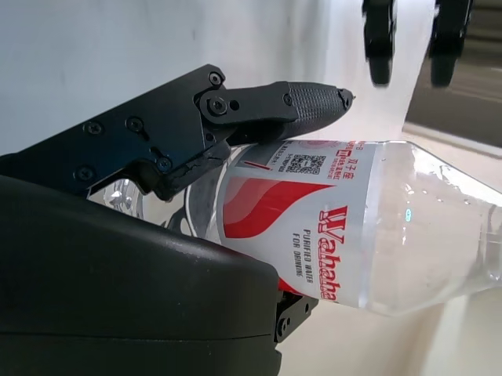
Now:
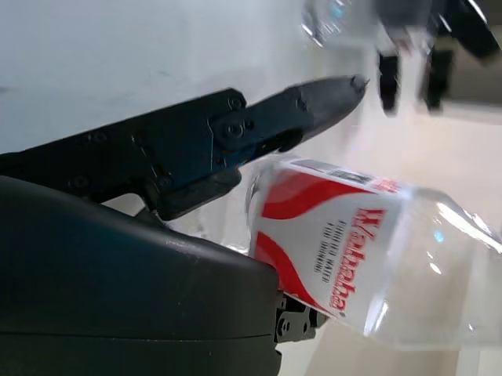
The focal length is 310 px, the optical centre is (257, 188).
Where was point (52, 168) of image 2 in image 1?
on the gripper
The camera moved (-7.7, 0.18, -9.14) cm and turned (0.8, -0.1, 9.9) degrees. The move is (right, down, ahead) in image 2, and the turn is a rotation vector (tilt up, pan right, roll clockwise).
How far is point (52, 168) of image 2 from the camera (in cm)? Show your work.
In image 1: it moves with the camera, so can't triangulate
Depth: about 6.7 cm
